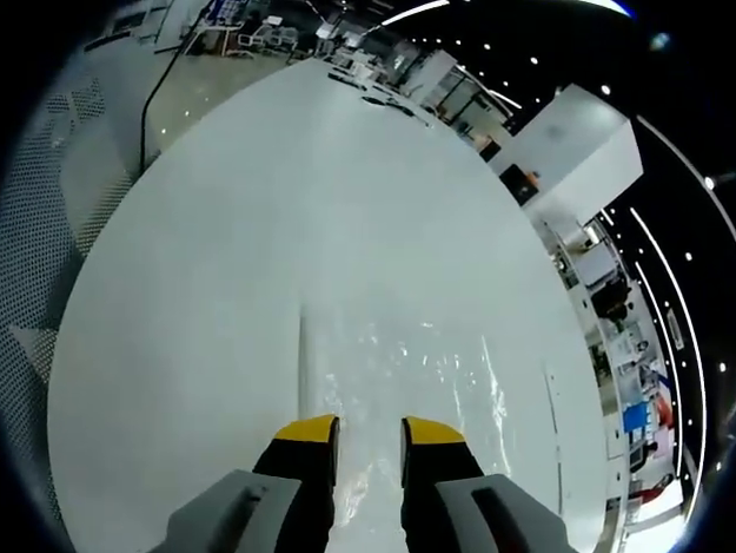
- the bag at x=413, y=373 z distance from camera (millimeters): 185
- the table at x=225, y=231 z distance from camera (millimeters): 168
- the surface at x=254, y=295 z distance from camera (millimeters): 154
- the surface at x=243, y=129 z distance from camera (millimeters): 254
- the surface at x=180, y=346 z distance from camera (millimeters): 110
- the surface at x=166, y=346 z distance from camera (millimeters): 105
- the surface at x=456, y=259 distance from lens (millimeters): 324
